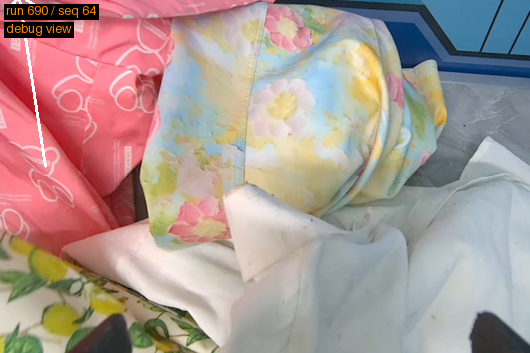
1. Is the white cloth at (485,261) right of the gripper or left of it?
It's right for the white cloth at (485,261).
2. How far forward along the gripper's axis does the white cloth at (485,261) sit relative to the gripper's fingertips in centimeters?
Roughly 10.0 centimeters.
